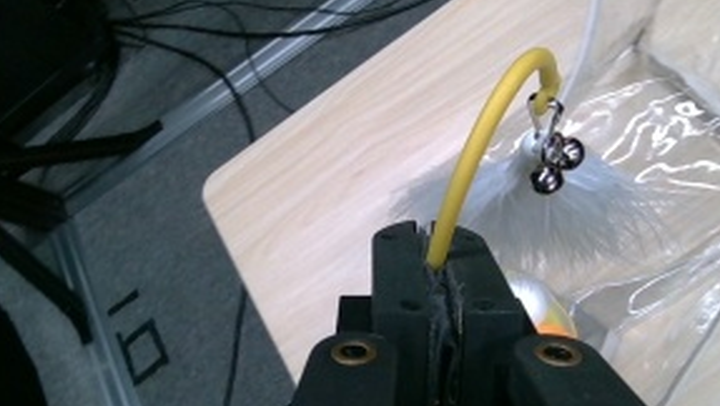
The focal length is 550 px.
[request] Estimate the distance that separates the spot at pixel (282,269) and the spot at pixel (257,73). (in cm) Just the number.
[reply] 100.7
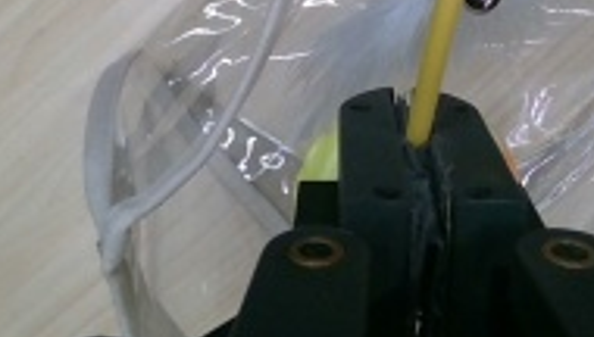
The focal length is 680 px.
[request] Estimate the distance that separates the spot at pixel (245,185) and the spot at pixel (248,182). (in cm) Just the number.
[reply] 0.2
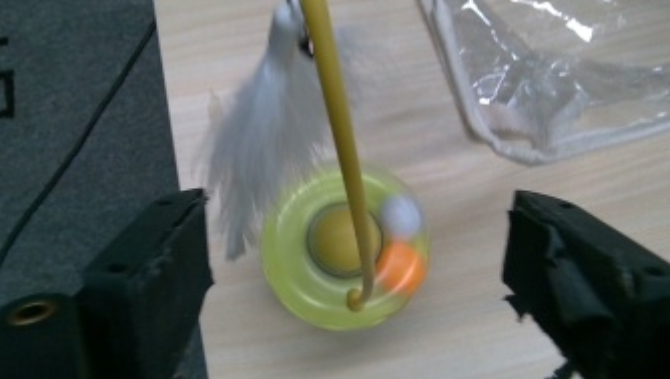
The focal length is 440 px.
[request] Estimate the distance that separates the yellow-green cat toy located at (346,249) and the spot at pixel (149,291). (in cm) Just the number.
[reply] 14.9
